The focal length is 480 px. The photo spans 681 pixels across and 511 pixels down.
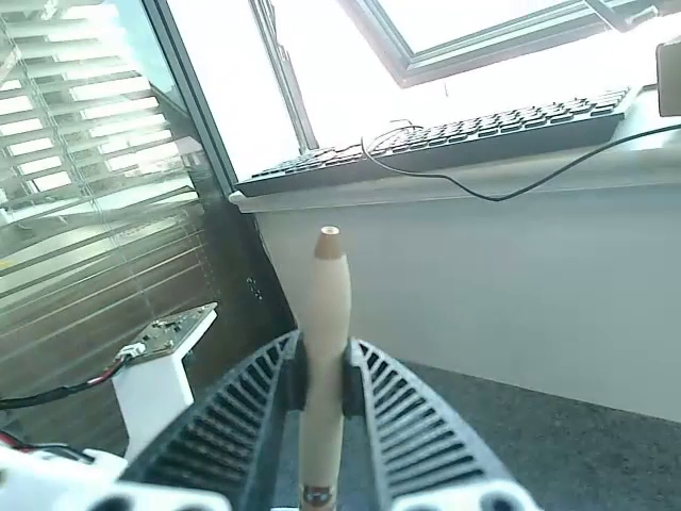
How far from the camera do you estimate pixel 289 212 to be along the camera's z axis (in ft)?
1.975

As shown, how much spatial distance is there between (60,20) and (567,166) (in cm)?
52.2

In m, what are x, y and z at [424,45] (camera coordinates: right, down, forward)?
(0.114, -0.338, 0.772)

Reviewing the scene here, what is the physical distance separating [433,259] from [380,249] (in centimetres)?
6.7

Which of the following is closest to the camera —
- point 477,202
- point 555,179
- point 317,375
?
point 317,375

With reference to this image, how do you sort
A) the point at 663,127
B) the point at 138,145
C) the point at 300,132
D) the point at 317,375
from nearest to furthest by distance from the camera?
1. the point at 317,375
2. the point at 663,127
3. the point at 138,145
4. the point at 300,132

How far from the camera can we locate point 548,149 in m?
0.346

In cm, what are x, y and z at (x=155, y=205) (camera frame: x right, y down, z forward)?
(-23.7, -6.0, 57.9)

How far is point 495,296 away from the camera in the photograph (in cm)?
48.2

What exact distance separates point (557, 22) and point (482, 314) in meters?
0.420

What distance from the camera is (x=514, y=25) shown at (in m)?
0.683

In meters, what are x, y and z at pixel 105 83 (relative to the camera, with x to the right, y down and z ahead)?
(-0.277, -0.194, 0.541)

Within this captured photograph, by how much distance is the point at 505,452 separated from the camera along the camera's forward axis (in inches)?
18.32

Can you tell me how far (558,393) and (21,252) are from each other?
0.579 m

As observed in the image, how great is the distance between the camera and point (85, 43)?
1.716 ft

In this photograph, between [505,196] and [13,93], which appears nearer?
[505,196]

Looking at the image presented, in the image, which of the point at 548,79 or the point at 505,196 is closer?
the point at 505,196

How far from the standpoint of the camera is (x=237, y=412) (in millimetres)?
96

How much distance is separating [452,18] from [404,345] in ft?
1.600

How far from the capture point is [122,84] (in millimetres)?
550

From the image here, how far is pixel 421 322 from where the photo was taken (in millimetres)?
576

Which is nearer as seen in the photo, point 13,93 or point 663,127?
point 663,127

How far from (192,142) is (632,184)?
1.581 ft
